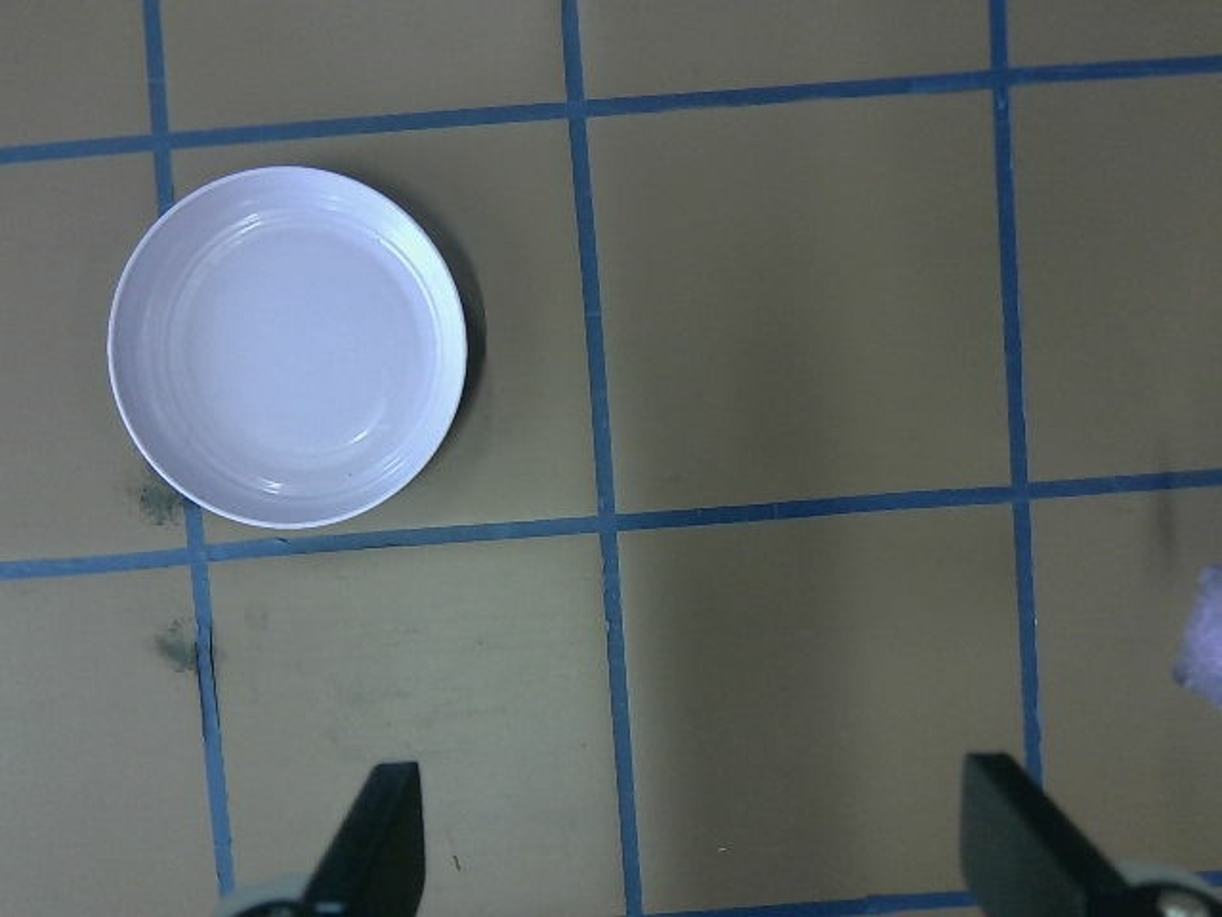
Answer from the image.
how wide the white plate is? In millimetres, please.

Around 196 millimeters.

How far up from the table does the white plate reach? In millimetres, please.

Around 22 millimeters.

